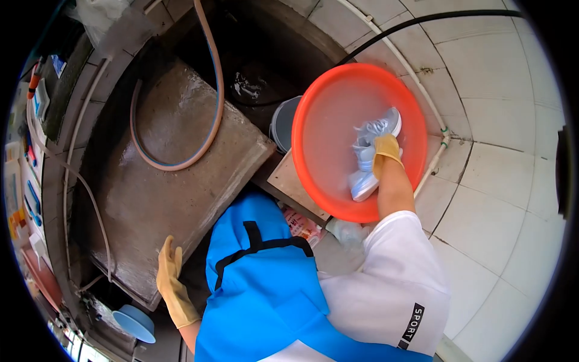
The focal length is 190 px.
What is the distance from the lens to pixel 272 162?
679 millimetres

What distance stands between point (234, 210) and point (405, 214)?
46.4 centimetres

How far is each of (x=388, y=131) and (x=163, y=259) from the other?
2.678 ft

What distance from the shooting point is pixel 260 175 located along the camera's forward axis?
676 millimetres

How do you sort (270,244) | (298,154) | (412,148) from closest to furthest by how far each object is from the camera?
(270,244) < (298,154) < (412,148)

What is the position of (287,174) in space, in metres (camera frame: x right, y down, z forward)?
(-0.001, 0.005, 0.674)

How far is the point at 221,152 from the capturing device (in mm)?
549

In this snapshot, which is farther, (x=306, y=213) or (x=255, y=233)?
(x=306, y=213)

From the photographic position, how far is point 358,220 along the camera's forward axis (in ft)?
1.92

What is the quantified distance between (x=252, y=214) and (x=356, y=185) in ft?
1.20

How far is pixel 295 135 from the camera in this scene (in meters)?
0.50

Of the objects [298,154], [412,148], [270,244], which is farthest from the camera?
[412,148]

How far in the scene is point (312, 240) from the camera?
90.2 cm

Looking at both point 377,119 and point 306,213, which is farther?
point 306,213

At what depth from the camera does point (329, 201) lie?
573 millimetres

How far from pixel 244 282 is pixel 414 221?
0.834ft

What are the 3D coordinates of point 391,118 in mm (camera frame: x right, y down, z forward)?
(389, -206, 595)

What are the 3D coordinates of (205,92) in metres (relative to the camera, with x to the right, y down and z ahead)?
(-0.262, -0.256, 0.506)

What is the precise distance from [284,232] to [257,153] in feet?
0.82

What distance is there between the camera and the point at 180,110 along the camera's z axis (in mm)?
497

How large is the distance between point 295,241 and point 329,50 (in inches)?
28.07

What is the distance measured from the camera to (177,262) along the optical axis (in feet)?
1.27
